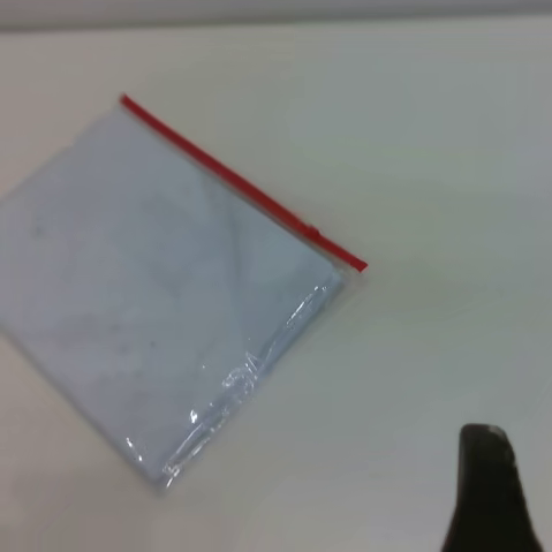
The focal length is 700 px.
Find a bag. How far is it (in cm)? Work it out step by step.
Pixel: (161, 299)
Opposite edges: (50, 380), (238, 175)
Span in the image = sqrt((238 - 50)**2 + (380 - 175)**2) = 278 px
Physical span ~ 22.8 cm
Distance = focal length * physical span / span in the image = 700 * 22.8 / 278 = 57.4 cm
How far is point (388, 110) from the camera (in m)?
0.647
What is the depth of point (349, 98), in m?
0.657
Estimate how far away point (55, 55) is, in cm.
71.5
